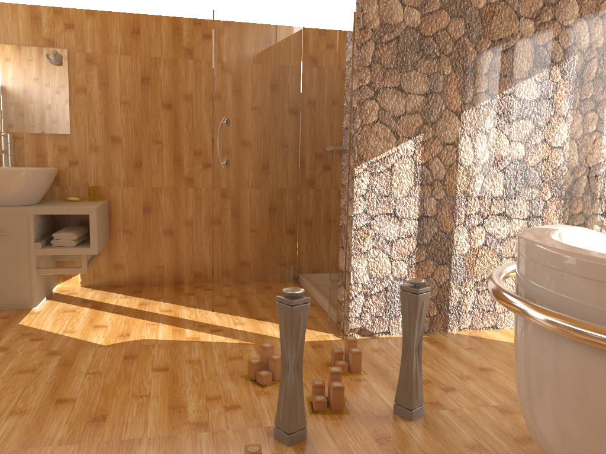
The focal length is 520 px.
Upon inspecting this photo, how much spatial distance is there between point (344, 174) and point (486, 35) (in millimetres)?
953

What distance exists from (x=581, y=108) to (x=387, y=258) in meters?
1.27

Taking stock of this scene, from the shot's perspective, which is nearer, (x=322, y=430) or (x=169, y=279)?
(x=322, y=430)

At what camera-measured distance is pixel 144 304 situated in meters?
3.07

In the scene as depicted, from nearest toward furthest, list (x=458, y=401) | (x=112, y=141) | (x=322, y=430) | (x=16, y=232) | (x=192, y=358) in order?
(x=322, y=430), (x=458, y=401), (x=192, y=358), (x=16, y=232), (x=112, y=141)

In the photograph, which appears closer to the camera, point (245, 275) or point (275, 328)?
point (275, 328)

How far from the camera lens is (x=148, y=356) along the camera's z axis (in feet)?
7.51

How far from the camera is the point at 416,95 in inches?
97.3

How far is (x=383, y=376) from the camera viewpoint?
2.13m

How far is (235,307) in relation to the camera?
10.0 feet

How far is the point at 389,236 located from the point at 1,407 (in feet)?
5.67

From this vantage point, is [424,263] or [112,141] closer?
[424,263]

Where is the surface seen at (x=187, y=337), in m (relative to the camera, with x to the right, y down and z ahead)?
(-0.56, 0.54, 2.53)

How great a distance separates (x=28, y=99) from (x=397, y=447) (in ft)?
9.64

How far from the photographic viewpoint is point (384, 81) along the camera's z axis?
2.43m

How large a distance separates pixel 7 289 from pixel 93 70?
4.65 feet

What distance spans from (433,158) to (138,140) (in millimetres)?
1917

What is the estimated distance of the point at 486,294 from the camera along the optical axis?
8.86ft

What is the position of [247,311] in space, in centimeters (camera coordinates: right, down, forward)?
(-31, 48, 298)

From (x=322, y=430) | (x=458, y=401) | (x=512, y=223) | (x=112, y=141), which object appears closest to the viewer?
(x=322, y=430)

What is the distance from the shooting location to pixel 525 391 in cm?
131

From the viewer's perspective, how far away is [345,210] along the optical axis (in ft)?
8.17

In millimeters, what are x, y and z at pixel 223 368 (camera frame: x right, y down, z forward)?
(-330, 588, 2177)
